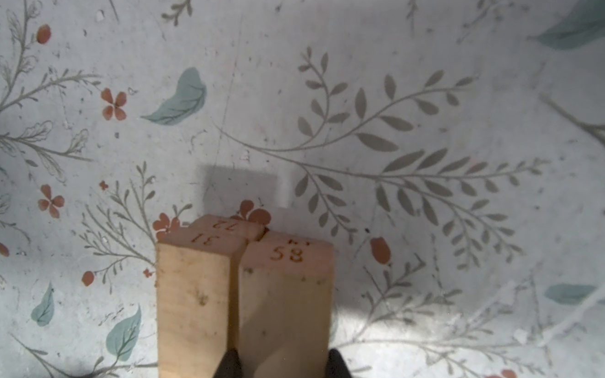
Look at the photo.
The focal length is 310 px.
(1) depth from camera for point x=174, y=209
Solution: 12.0 centimeters.
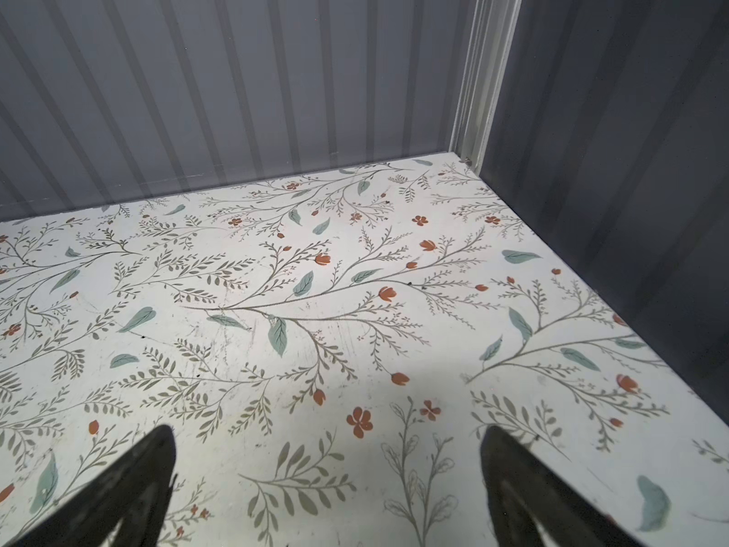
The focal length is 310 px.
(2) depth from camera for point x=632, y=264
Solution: 29.5 centimeters.
